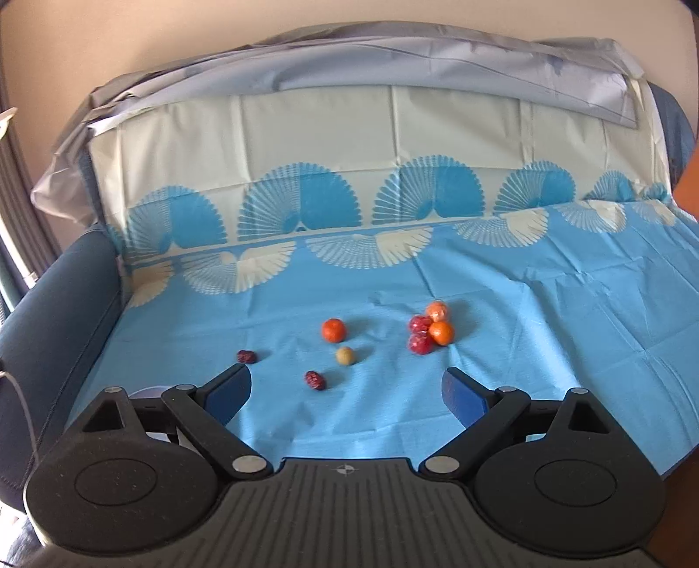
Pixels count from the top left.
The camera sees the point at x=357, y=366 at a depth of 17.2 in.
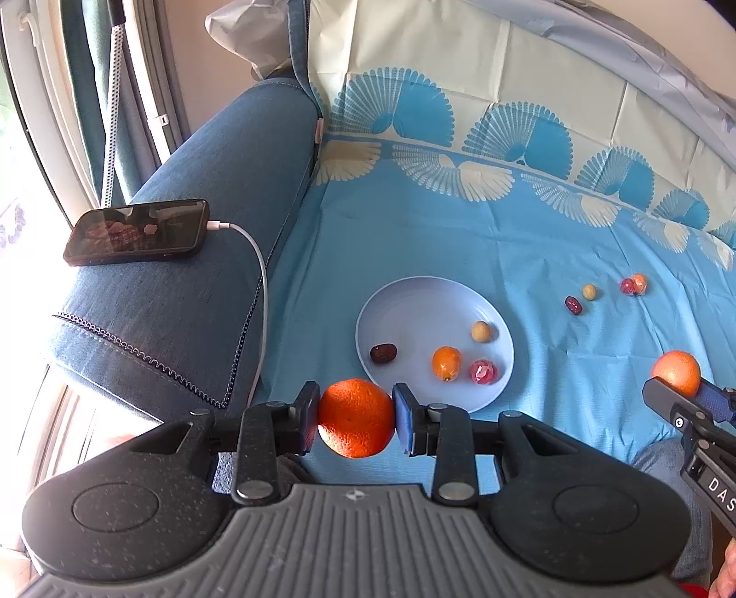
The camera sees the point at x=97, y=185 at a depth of 27.5 in.
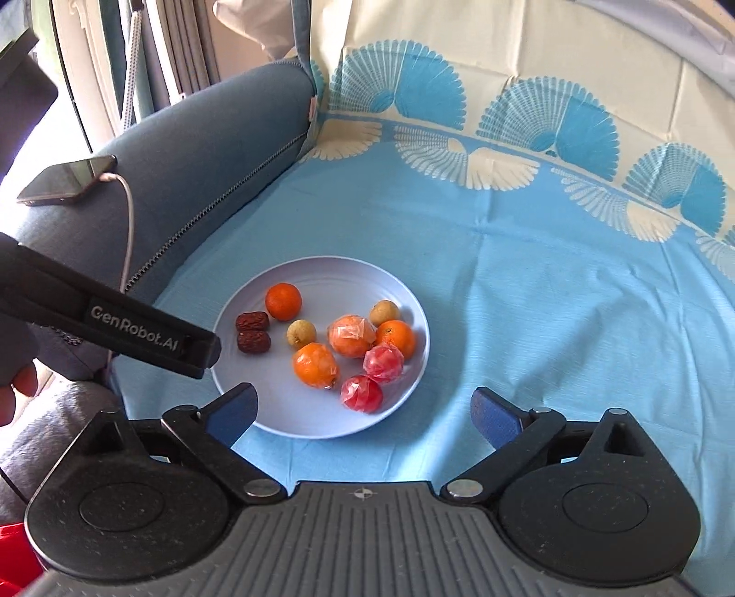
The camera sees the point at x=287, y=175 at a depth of 20.1 in.
